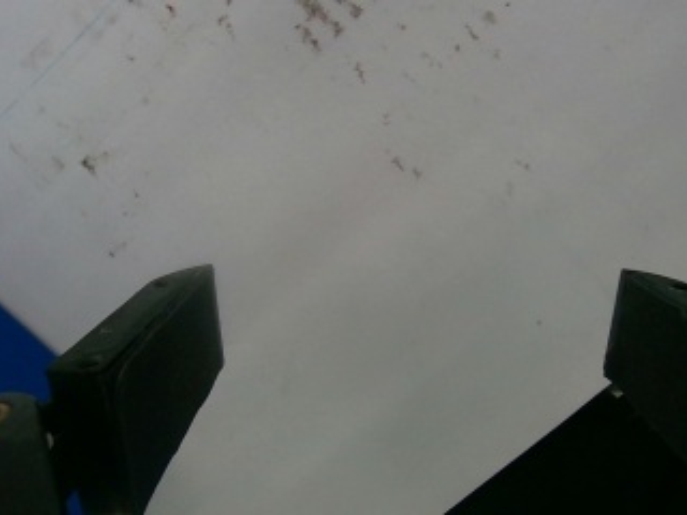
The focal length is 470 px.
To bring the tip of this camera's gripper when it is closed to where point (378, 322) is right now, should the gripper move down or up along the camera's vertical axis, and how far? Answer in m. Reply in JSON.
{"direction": "down", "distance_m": 0.025}

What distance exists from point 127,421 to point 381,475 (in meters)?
0.215

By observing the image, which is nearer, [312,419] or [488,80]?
[488,80]

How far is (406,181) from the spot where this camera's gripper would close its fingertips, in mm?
117

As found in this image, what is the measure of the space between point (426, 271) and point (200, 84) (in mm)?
136

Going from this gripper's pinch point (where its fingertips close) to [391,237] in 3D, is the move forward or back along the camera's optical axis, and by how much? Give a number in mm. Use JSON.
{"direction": "forward", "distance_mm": 113}

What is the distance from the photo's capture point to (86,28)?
0.687ft

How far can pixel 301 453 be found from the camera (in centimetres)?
24.9

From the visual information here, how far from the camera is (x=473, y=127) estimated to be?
0.215m

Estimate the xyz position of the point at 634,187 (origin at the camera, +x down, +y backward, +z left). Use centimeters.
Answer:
(-3.4, -22.0, -14.2)

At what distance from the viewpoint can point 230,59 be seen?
21.1 centimetres

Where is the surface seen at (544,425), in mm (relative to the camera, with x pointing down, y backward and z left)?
(91, -245, -108)

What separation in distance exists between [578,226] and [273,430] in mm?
187

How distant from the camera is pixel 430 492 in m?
0.254

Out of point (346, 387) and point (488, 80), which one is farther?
point (346, 387)

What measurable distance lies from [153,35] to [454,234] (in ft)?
0.539

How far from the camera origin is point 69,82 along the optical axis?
8.43 inches

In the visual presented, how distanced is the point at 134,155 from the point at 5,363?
0.354 feet

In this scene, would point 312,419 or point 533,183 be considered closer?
point 533,183

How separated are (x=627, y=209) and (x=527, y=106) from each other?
0.072 m

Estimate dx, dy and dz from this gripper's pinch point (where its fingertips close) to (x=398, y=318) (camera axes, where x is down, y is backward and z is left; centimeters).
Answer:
(2.3, -12.1, -1.3)

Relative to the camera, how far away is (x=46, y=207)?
225 millimetres

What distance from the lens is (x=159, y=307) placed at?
8.0cm

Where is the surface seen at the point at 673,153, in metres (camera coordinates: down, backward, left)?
(-0.050, -0.216, -0.159)

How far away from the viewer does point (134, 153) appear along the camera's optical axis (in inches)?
8.64
